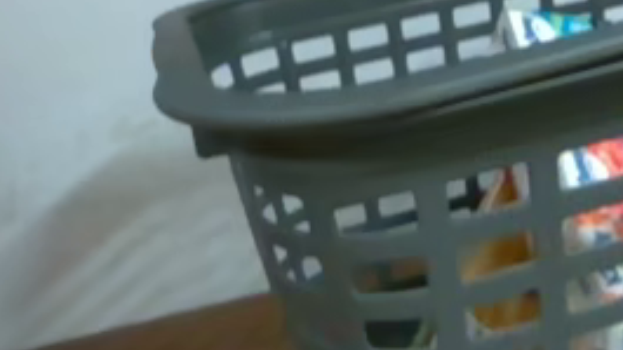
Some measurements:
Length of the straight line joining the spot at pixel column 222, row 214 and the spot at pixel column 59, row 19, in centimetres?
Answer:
It's about 21.0 centimetres.
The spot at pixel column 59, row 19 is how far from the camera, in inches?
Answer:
23.3 inches.
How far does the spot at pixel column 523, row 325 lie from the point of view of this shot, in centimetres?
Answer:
Approximately 26.0 centimetres.
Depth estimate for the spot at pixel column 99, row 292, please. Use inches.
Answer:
26.4 inches, roughly.
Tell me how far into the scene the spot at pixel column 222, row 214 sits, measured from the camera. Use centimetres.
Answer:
Maybe 66.6 centimetres.
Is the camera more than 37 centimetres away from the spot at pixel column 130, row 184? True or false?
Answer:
True
